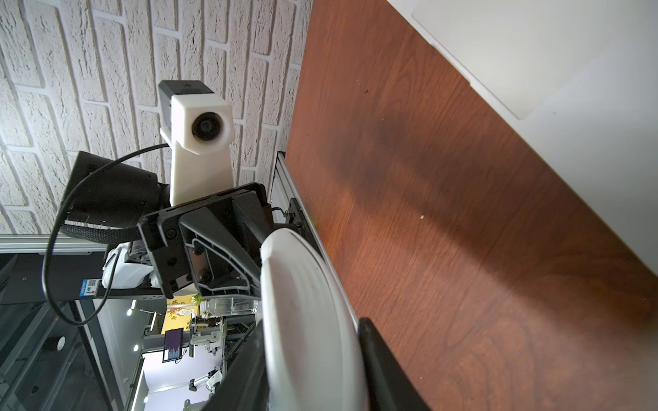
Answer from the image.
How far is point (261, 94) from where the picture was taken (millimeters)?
595 mm.
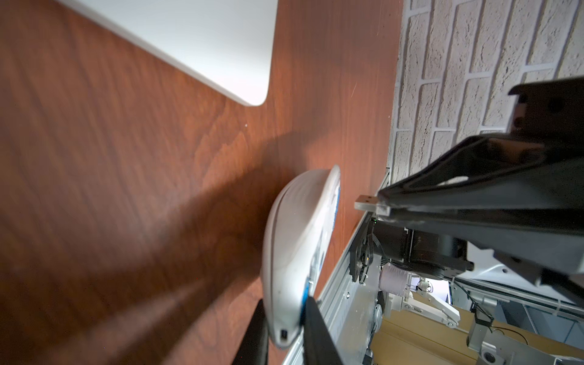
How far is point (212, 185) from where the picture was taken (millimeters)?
89 mm.
